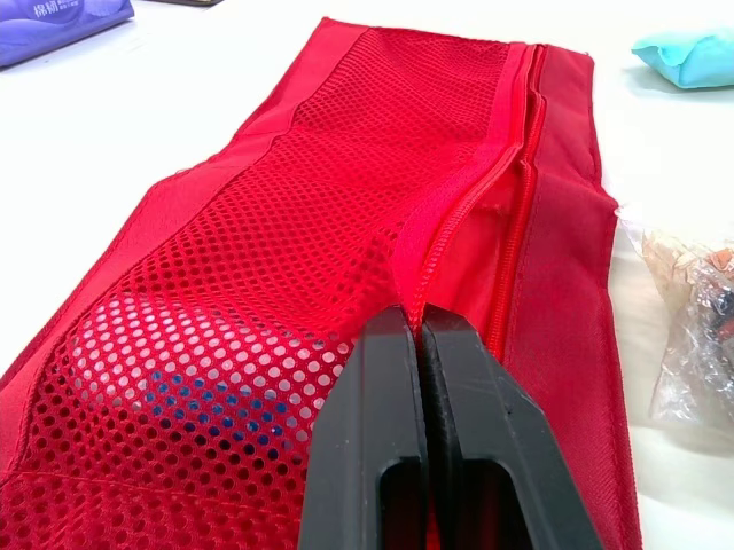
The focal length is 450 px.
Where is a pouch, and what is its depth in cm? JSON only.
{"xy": [288, 229], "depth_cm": 15.0}
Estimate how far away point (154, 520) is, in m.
0.092
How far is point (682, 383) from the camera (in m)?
0.126
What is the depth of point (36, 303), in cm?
16.8
